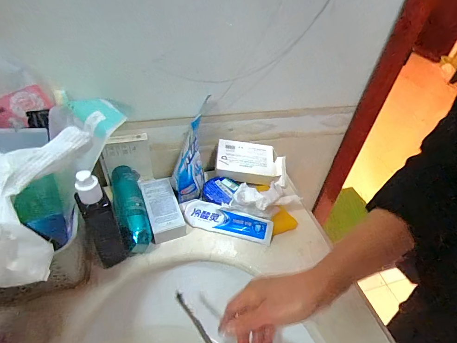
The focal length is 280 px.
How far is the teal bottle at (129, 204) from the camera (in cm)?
46.3
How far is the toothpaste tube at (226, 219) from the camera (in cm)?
47.3
